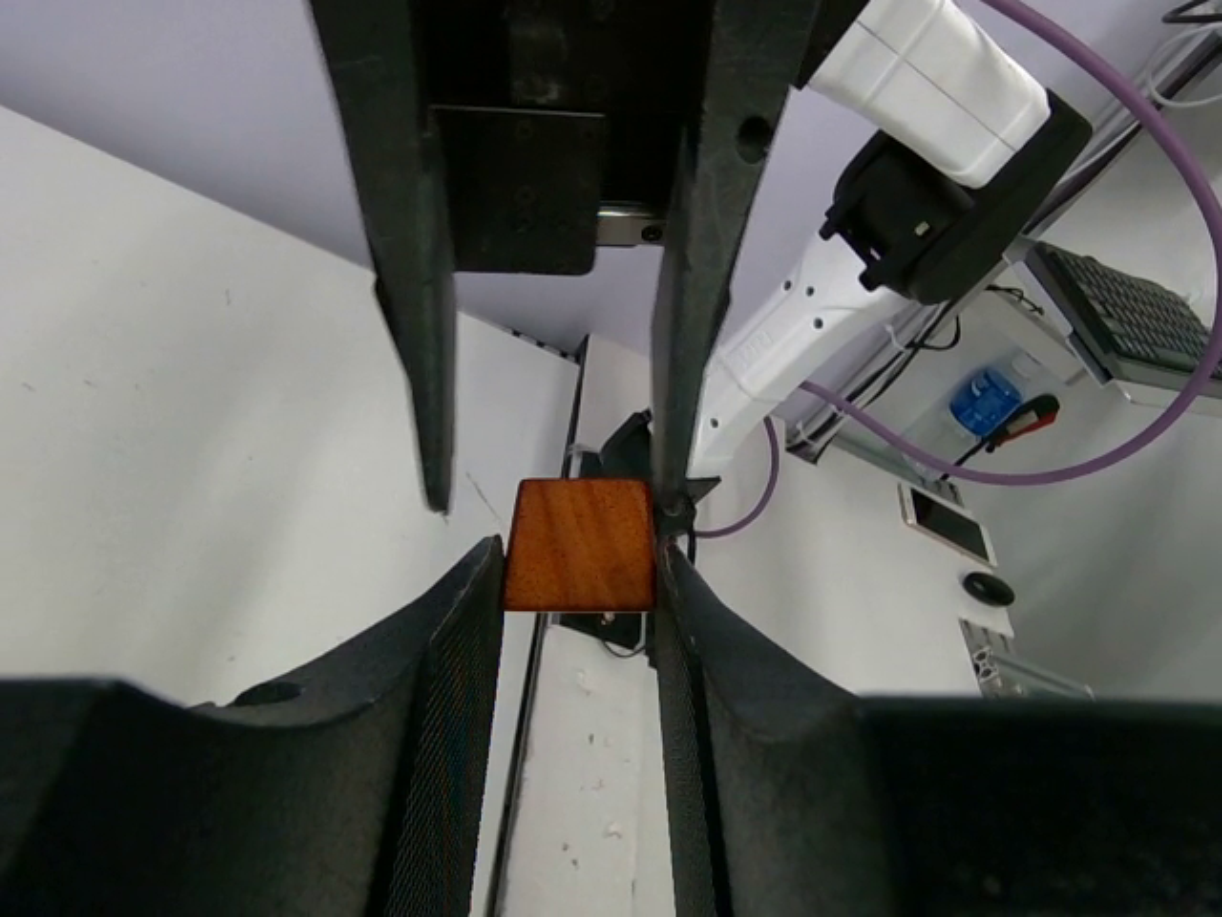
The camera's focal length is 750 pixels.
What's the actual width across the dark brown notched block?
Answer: 0.028m
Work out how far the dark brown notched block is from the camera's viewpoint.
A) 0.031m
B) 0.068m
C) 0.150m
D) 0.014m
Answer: C)
